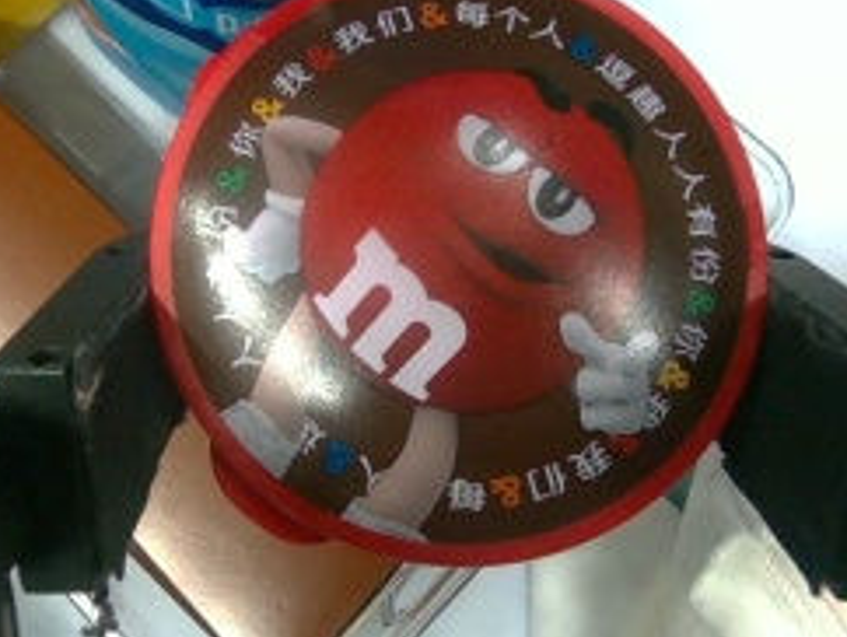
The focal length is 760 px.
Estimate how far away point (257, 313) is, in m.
0.08
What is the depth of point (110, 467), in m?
0.07
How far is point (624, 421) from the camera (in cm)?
8.2
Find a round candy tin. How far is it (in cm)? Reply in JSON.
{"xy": [460, 250], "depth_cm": 8.3}
